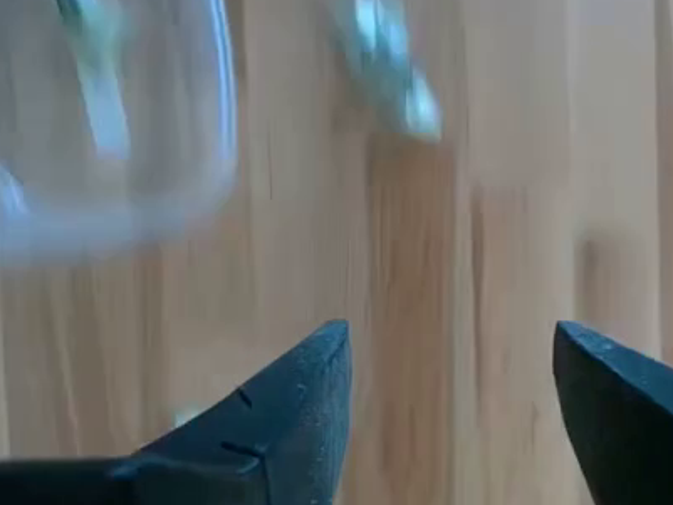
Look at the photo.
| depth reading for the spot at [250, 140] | 21.3 centimetres. |
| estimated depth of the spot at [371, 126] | 21.6 centimetres. |
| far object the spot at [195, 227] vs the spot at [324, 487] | The spot at [195, 227]. |
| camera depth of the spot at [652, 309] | 23.1 centimetres. |
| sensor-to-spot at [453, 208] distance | 22.1 centimetres. |
